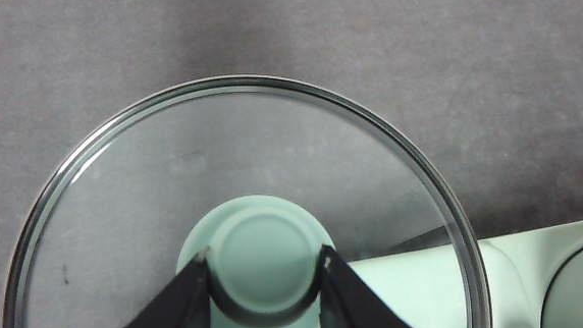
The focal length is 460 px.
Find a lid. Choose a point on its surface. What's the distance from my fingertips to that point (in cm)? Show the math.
Where the fingertips would meet: at (268, 265), depth ≈ 12.3 cm
Lid: at (386, 195), depth ≈ 37.2 cm
Forward = object depth - fingertip depth = 37.2 - 12.3 = 24.9 cm
Right of the fingertips ≈ 9.7 cm
Down from the fingertips ≈ 0.3 cm
Total distance = √(forward² + right² + down²) = √(24.9² + 9.7² + 0.3²) = 26.7 cm
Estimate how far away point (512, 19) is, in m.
0.46
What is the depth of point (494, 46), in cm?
45.1
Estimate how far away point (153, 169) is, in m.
0.36
